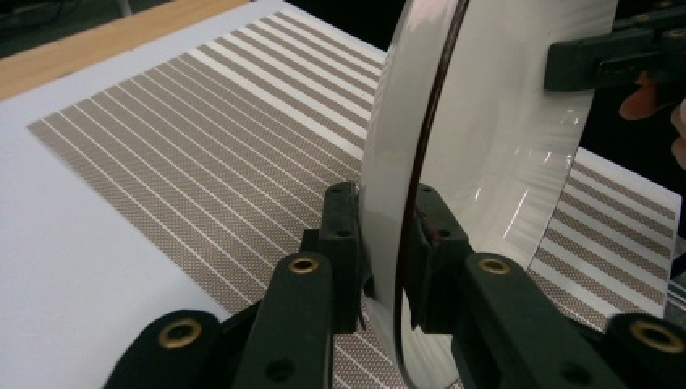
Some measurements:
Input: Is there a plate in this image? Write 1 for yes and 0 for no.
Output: 1
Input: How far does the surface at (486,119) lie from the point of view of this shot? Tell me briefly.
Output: Depth: 0.172 m.
